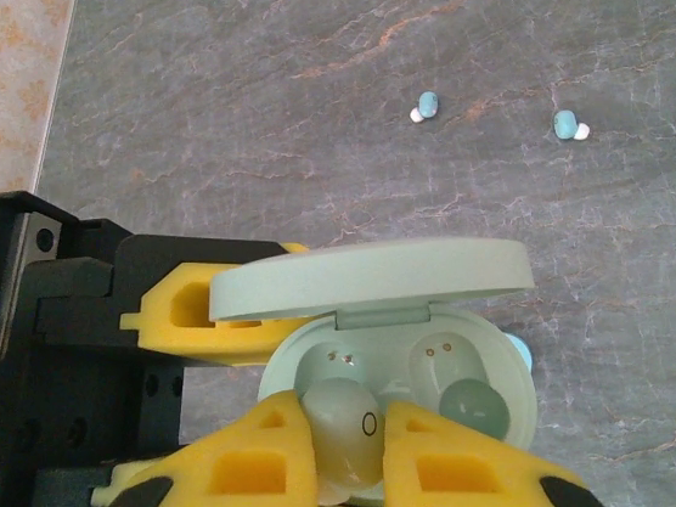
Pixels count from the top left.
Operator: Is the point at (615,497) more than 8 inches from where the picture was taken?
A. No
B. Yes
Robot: B. Yes
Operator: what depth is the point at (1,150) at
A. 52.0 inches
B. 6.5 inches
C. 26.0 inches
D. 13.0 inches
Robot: C. 26.0 inches
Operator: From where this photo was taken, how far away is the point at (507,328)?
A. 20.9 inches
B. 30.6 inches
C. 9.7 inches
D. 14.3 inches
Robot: D. 14.3 inches
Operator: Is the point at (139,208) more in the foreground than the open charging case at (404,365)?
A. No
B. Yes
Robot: A. No
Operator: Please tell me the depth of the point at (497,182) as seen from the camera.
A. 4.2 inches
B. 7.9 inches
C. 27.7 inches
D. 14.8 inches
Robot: D. 14.8 inches
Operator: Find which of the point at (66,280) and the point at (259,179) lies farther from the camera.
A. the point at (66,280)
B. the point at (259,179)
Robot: B. the point at (259,179)
